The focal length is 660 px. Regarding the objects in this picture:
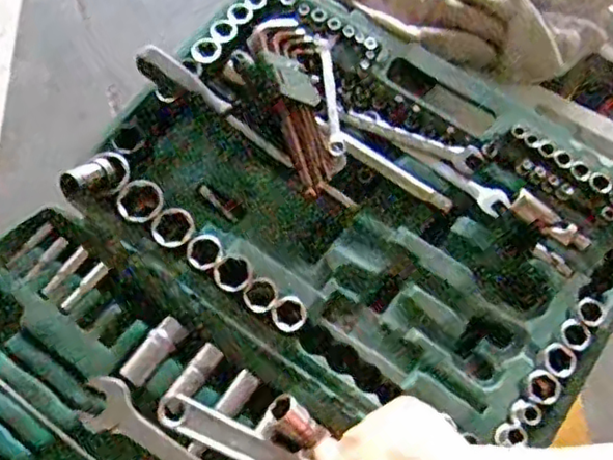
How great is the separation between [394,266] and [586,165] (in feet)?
0.610

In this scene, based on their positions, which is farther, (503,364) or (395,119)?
(395,119)

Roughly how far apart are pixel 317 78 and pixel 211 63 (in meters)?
0.099

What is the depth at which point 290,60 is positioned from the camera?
0.574m

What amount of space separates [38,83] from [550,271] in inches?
52.59

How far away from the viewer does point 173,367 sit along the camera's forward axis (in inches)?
20.19

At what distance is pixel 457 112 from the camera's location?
58.9 centimetres

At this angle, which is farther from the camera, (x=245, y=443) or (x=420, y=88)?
(x=420, y=88)

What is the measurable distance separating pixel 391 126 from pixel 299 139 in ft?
0.289

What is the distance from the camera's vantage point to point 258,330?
20.11 inches

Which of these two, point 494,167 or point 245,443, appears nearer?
point 245,443

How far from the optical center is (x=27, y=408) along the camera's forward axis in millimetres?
499

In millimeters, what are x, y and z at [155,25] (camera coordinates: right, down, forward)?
(-360, -486, 1555)

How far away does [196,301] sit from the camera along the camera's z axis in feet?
1.717

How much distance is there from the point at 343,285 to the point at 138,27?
4.032 ft

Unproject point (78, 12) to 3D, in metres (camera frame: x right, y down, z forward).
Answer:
(-0.558, -0.530, 1.596)

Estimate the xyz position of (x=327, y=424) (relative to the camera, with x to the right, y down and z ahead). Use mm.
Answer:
(16, 147, 499)

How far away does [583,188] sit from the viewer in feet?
1.830

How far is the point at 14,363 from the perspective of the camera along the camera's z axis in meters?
0.510

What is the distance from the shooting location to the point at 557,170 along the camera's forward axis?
563 millimetres

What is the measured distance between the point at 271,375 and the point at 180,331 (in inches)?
3.18
